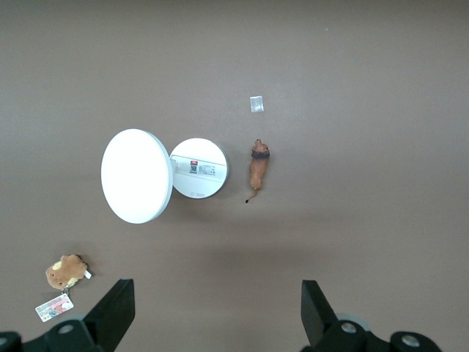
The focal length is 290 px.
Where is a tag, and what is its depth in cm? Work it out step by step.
Pixel: (47, 311)
Opposite edges: (39, 315), (70, 300)
Size in pixels = √((70 − 39)² + (315 − 300)²) = 34 px
Real size ≈ 7.9 cm
Depth = focal length × real size / size in pixels = 290 × 7.9 / 34 = 67.4 cm
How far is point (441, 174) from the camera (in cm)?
54.8
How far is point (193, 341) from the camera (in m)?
0.618
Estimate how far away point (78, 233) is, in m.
0.616
